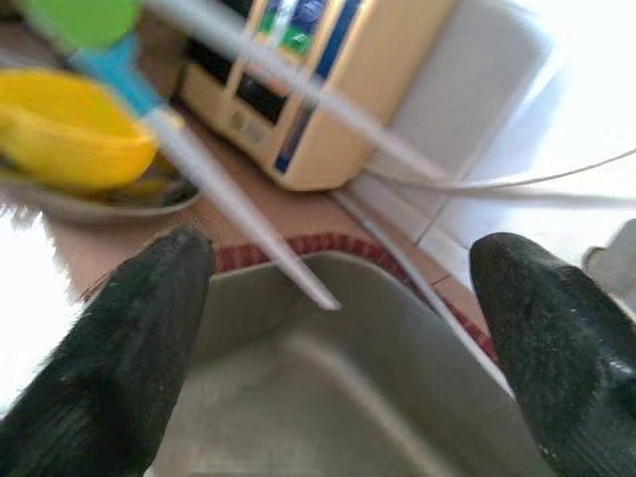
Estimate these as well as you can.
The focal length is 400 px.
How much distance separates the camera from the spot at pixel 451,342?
38.7cm.
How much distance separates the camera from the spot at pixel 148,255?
7.8cm.
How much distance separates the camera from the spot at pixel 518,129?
42.2cm.
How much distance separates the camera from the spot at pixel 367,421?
43.1cm.
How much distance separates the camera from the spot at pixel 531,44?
41.0cm.
